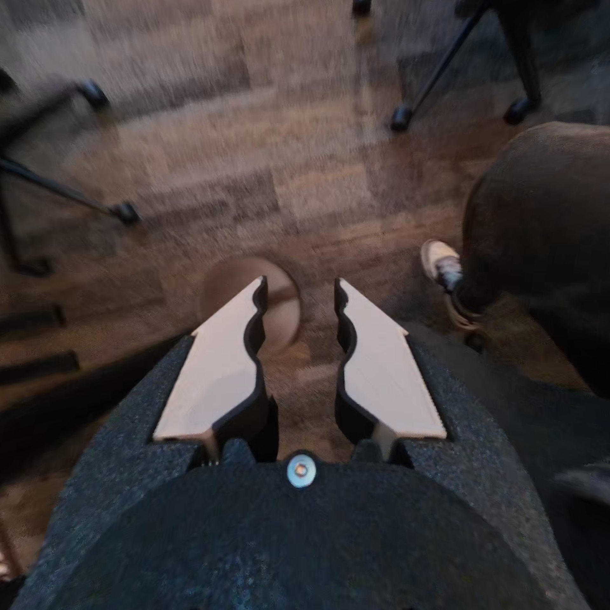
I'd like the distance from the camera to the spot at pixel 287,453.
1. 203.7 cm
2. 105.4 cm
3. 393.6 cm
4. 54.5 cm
2
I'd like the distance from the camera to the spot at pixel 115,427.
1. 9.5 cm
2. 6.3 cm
2
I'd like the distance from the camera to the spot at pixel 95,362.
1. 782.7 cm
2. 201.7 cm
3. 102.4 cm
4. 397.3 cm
3
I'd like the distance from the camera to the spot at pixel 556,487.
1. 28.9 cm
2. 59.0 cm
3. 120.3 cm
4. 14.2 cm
4
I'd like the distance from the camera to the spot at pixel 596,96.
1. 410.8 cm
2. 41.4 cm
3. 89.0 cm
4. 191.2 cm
3
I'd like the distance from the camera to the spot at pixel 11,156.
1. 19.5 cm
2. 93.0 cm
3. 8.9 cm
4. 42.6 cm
2
